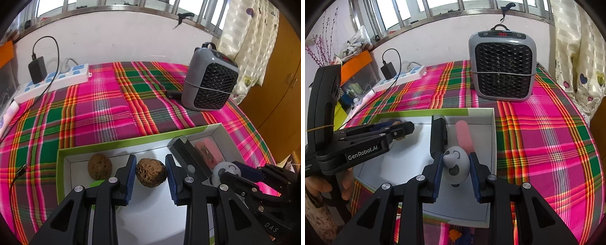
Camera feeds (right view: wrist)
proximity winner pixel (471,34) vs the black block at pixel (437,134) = the black block at pixel (437,134)
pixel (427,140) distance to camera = 0.185 metres
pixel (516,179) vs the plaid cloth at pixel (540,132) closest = pixel (516,179)
